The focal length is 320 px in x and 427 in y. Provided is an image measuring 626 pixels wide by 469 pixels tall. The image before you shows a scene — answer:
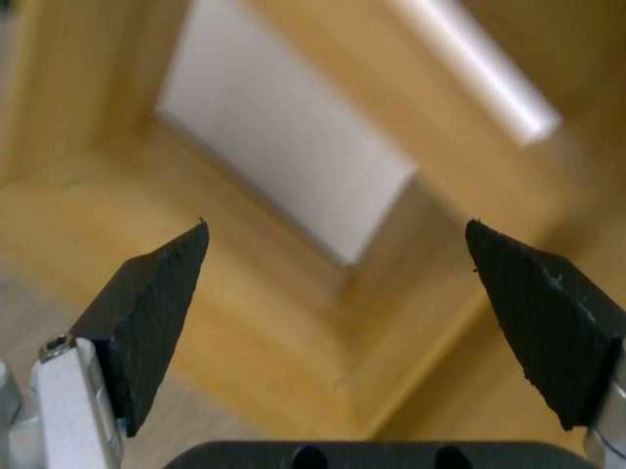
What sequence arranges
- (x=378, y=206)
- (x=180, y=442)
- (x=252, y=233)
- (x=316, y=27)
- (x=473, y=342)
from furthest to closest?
(x=378, y=206) > (x=252, y=233) > (x=473, y=342) > (x=180, y=442) > (x=316, y=27)

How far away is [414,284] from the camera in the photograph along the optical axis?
1.706 ft

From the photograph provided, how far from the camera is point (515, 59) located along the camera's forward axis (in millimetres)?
508

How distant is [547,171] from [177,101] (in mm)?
816

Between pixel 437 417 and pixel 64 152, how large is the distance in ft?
2.121

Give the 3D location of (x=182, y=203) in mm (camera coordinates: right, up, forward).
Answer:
(-248, 44, 590)

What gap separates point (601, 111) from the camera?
0.457 meters

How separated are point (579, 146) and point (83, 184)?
29.30 inches

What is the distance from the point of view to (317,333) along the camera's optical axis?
23.63 inches

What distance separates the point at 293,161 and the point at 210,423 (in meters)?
0.545

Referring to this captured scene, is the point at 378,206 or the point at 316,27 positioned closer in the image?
the point at 316,27

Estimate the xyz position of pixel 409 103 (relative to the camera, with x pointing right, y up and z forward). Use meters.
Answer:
(0.100, 0.105, 0.332)

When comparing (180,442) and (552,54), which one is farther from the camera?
(552,54)

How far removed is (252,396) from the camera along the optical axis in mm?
480

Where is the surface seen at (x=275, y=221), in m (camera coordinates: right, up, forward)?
(-0.094, 0.025, 0.768)

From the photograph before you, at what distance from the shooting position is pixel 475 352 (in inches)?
18.91

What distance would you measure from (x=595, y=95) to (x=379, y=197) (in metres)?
0.480

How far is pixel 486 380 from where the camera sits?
0.443 meters

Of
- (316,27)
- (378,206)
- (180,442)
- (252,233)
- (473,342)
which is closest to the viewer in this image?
(316,27)

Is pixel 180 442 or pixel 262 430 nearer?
pixel 180 442

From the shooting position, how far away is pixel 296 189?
2.907 feet

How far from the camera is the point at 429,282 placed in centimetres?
48.8

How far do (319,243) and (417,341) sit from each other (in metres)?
0.506
